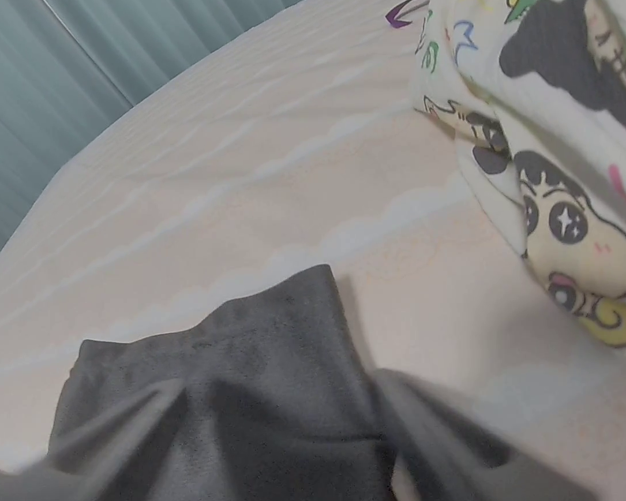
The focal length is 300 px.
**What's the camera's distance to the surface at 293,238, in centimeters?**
13.2 centimeters

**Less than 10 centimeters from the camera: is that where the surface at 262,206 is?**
no

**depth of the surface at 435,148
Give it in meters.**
0.125 meters

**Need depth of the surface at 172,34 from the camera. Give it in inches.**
36.8 inches

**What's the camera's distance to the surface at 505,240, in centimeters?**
9.0 centimeters

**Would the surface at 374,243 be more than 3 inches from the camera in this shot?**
yes

